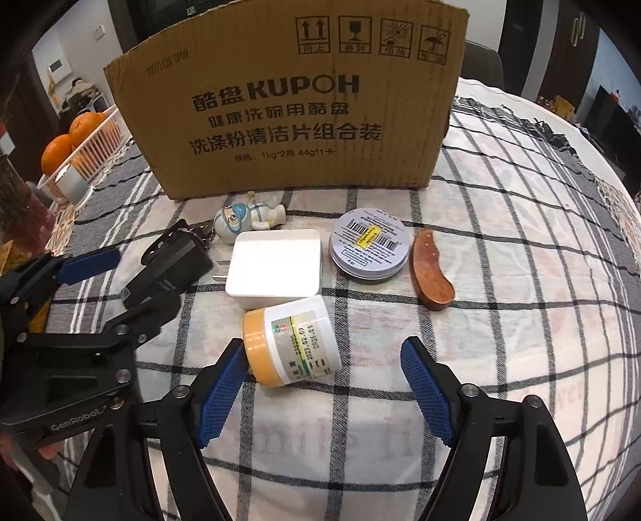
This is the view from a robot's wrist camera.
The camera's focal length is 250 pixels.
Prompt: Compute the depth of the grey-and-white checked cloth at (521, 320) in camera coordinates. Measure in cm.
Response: 13.3

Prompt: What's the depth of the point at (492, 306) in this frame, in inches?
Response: 5.5

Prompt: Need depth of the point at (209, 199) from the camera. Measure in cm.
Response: 19.6

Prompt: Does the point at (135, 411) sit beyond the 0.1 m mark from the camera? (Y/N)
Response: N

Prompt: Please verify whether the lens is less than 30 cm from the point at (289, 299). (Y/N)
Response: Y

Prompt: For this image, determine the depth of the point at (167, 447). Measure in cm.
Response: 4.6

